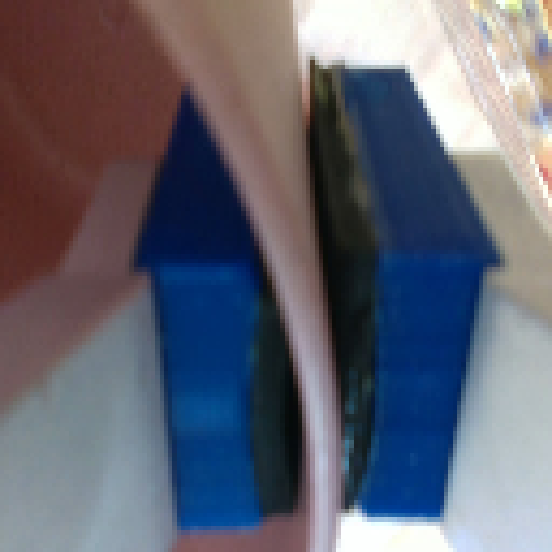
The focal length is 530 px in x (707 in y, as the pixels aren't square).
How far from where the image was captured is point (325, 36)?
27.0cm
